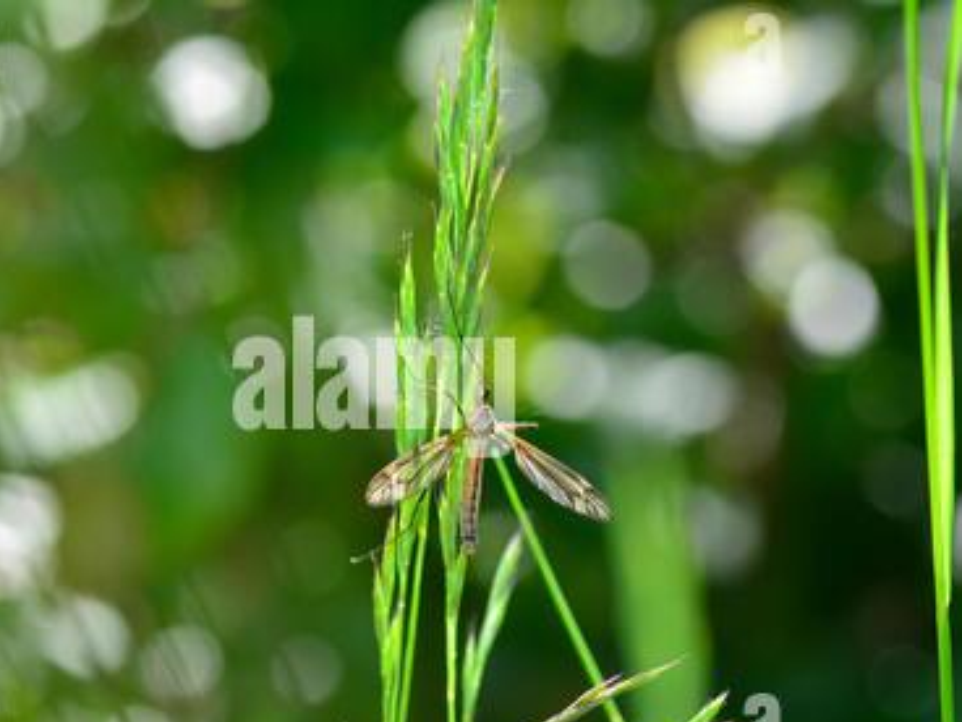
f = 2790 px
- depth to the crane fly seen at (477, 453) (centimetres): 43.9
